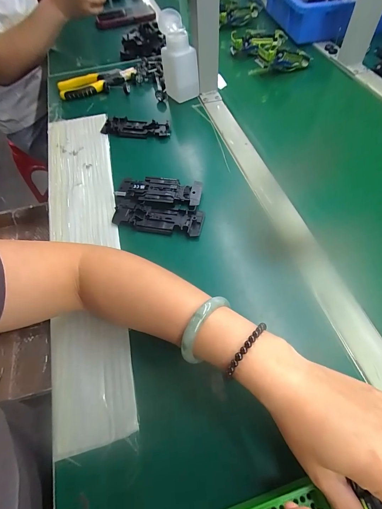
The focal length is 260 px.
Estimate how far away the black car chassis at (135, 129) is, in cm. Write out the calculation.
Edges: (103, 125), (170, 132)
True size across the view ≈ 12.5 cm
Size in the image = √((170 − 103)² + (132 − 125)²) = 67 px
Depth = focal length × true size / size in the image = 260 × 12.5 / 67 = 48.5 cm
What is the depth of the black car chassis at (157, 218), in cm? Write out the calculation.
Edges: (113, 215), (202, 226)
True size across the view ≈ 12.6 cm
Size in the image = √((202 − 113)² + (226 − 215)²) = 90 px
Depth = focal length × true size / size in the image = 260 × 12.6 / 90 = 36.4 cm
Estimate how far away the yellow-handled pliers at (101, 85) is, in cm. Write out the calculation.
Edges: (58, 91), (136, 73)
True size across the view ≈ 17.5 cm
Size in the image = √((136 − 58)² + (91 − 73)²) = 80 px
Depth = focal length × true size / size in the image = 260 × 17.5 / 80 = 56.9 cm
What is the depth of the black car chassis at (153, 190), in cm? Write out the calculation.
Edges: (118, 188), (201, 194)
True size across the view ≈ 12.4 cm
Size in the image = √((201 − 118)² + (194 − 188)²) = 83 px
Depth = focal length × true size / size in the image = 260 × 12.4 / 83 = 38.8 cm
